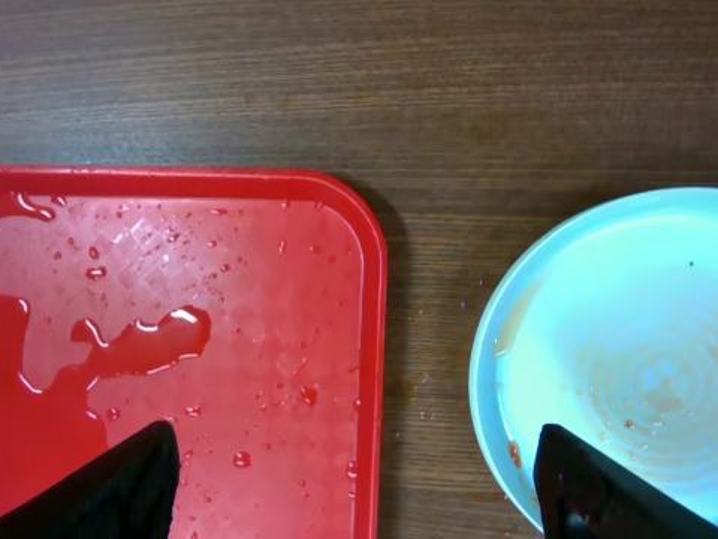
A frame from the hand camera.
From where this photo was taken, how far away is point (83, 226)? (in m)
The distance between the lens and point (83, 226) is 0.283 meters.
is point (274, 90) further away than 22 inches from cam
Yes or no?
no
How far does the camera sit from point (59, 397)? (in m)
The camera is separated from point (59, 397) by 0.287 meters.
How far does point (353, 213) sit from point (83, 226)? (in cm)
Straight-line distance, point (83, 226) to point (353, 213): 16.2 centimeters.
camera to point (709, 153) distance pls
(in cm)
Looking through the camera, point (709, 153) is about 24.3 centimeters away.
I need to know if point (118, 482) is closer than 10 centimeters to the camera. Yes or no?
yes
